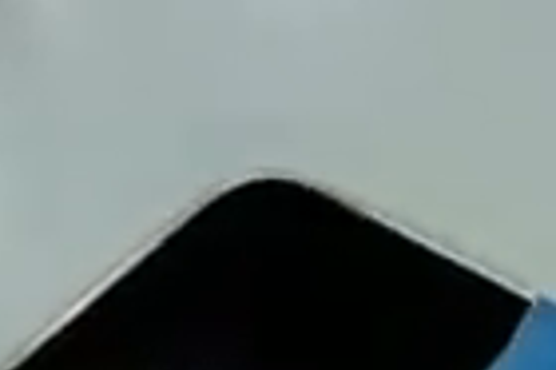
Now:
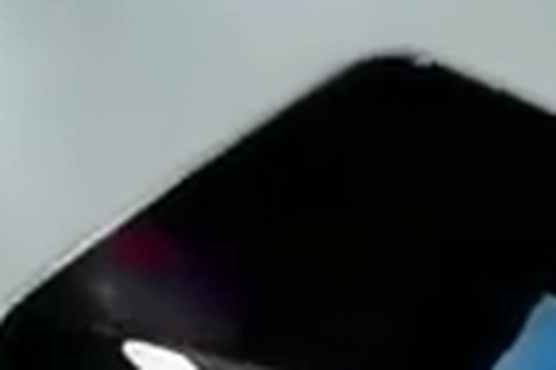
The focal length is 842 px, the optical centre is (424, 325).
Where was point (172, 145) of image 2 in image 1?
[57, 287]
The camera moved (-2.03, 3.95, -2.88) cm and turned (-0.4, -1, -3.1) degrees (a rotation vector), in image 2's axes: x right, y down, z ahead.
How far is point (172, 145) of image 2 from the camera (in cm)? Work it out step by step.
Same point in image 1: (57, 287)
Lens distortion: too large to triangulate
Estimated depth ~ 25.5 cm
